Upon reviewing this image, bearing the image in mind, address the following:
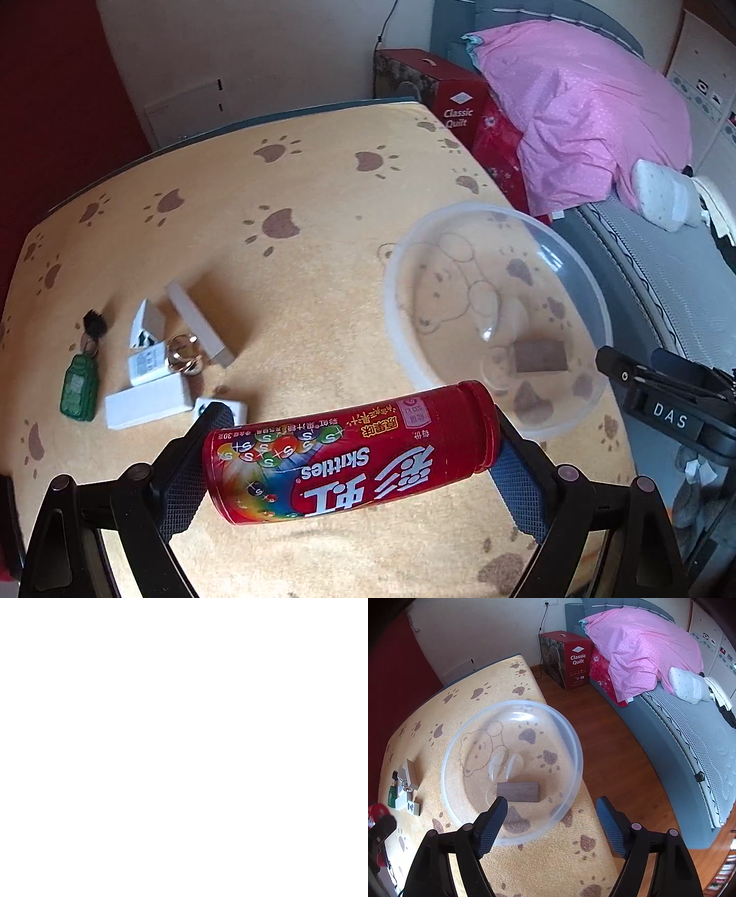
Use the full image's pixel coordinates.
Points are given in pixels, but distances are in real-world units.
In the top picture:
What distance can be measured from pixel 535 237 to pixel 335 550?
0.35 meters

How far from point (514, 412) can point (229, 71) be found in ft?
5.52

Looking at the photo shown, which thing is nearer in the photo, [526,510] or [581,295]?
[526,510]

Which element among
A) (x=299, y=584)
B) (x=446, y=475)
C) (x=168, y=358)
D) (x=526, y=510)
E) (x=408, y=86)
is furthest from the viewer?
(x=408, y=86)

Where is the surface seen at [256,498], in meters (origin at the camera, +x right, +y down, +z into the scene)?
(-0.031, 0.056, 0.073)

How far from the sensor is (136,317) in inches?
9.39

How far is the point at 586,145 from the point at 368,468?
1187 mm

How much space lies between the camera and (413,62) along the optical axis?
1109 mm

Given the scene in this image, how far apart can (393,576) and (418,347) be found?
0.622ft

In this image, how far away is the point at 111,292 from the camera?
26.8cm

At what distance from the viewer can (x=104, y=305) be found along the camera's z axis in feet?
0.85

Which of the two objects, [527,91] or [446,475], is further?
[527,91]

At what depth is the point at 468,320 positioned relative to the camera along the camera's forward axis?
273 millimetres

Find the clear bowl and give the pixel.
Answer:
(393, 299)

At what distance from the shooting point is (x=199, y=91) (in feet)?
3.73

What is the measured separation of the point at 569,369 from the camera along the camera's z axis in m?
0.25

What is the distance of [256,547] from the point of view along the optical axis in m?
0.17

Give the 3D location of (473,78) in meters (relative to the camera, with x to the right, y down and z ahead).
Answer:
(0.465, -0.958, 1.061)
